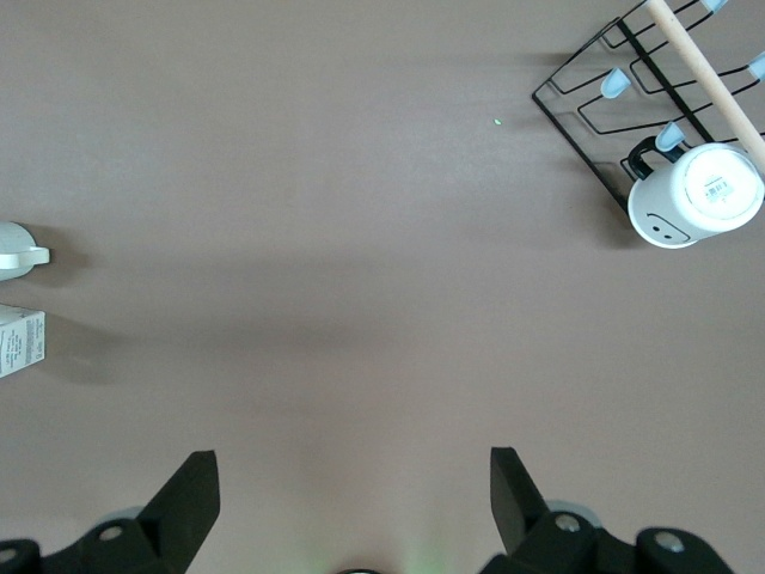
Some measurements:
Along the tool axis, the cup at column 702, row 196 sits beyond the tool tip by 0.284 m.
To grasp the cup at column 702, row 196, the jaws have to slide right.
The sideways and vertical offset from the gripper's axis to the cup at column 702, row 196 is 0.315 m to the right and 0.115 m up.
